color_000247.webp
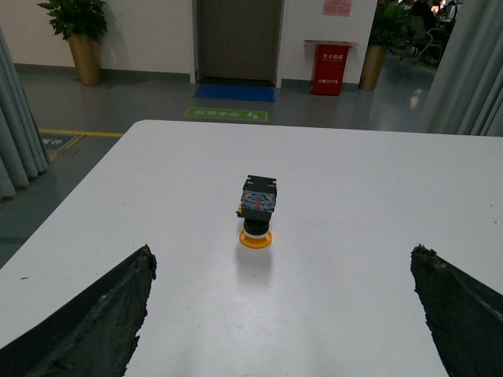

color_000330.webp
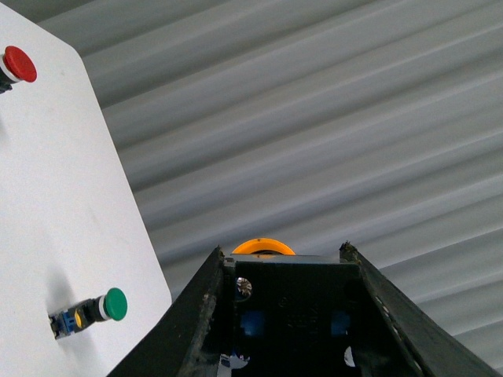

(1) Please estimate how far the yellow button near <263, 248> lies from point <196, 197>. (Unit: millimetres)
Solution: 781 millimeters
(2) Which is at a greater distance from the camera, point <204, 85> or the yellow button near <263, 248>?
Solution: Point <204, 85>
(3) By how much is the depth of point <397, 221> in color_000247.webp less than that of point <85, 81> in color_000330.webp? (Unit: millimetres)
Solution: 375 millimeters
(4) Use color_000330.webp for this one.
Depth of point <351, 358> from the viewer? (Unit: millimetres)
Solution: 77 millimeters
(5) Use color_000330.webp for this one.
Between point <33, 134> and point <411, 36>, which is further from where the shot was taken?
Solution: Point <411, 36>
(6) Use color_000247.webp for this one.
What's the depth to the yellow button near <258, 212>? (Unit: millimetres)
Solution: 322 millimeters
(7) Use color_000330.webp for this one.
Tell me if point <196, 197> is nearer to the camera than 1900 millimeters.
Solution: Yes
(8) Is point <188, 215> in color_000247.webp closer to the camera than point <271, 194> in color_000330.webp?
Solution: Yes
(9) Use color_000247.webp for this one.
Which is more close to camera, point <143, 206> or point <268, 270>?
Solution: Point <268, 270>
